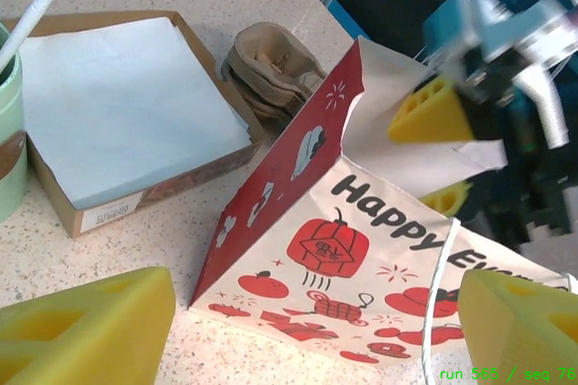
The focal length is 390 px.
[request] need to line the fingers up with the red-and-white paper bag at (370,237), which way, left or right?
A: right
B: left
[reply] A
